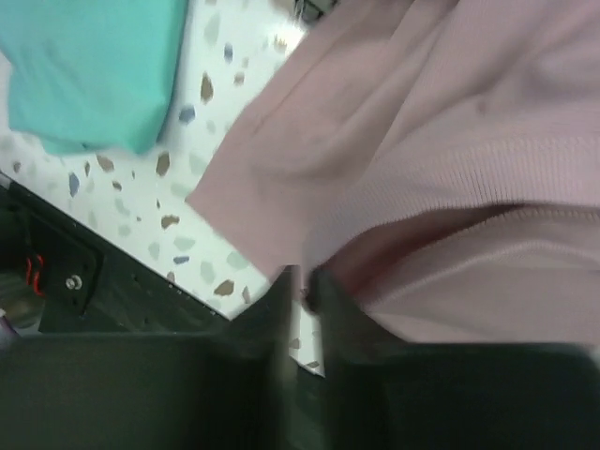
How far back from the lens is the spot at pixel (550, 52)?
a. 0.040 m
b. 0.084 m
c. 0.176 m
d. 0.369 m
c

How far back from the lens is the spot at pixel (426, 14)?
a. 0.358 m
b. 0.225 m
b

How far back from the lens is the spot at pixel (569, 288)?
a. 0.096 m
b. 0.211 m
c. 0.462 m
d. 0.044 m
b

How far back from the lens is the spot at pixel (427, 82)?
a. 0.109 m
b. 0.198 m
b

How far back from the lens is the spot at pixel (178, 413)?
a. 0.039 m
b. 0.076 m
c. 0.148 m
a

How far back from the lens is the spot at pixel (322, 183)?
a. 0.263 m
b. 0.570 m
a

